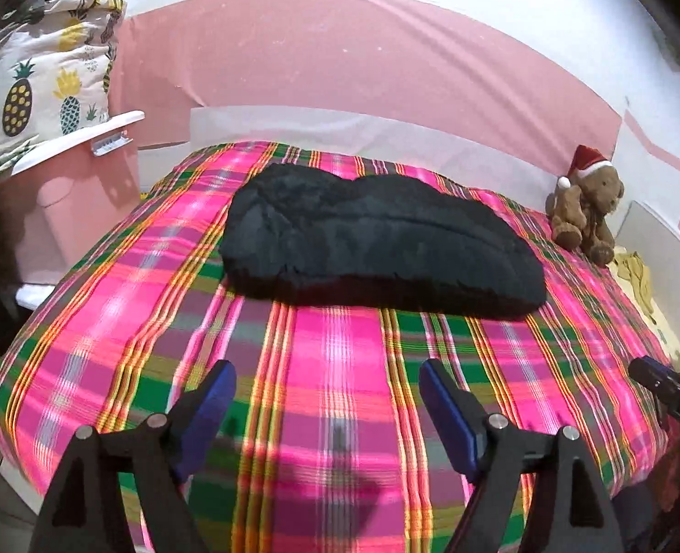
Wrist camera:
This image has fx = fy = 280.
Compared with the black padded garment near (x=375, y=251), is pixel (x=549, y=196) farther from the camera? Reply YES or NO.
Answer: YES
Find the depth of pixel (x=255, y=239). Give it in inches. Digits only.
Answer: 11.9
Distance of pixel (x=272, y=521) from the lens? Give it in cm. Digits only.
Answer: 14.1
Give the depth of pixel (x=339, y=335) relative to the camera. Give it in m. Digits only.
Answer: 0.309
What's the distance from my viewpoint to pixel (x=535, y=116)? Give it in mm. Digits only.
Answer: 712
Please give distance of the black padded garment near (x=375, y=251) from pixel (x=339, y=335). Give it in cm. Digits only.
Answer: 10.3
